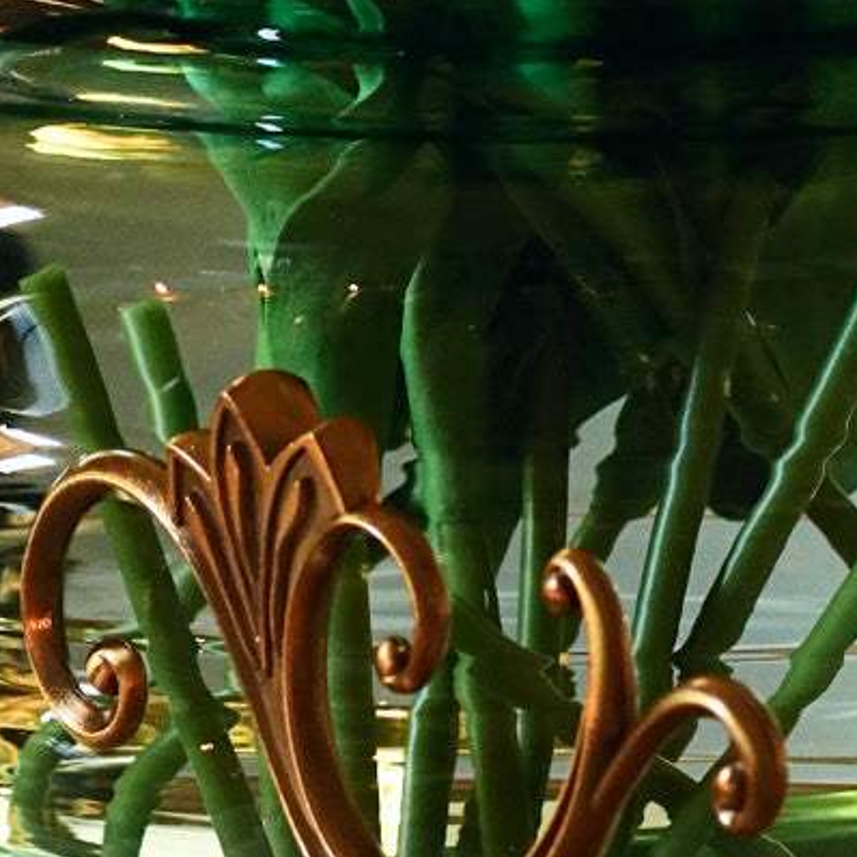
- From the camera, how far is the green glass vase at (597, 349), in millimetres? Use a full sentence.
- The green glass vase at (597, 349) has a depth from the camera of 744 mm.
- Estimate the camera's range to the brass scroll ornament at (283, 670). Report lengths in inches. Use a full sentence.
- The camera is separated from the brass scroll ornament at (283, 670) by 28.5 in.
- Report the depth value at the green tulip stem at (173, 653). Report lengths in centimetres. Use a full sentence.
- From the lens, the green tulip stem at (173, 653) is about 75.8 cm away.
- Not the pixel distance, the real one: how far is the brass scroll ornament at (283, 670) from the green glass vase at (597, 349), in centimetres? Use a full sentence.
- The brass scroll ornament at (283, 670) and the green glass vase at (597, 349) sit about 5.4 cm from each other.
